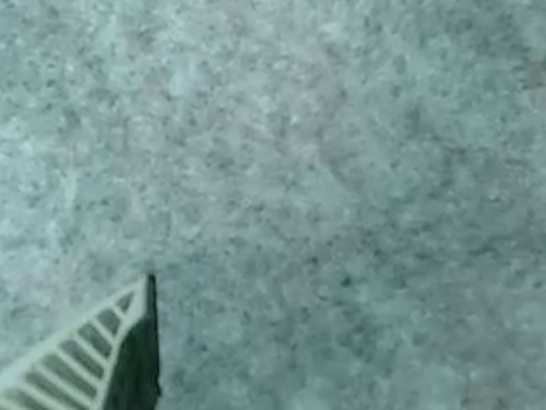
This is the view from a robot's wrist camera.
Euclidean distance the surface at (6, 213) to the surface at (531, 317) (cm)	9.7
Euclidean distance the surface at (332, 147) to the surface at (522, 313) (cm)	4.9
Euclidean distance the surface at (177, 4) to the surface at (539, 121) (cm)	6.9
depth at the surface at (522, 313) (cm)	15.0
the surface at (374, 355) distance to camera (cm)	14.5
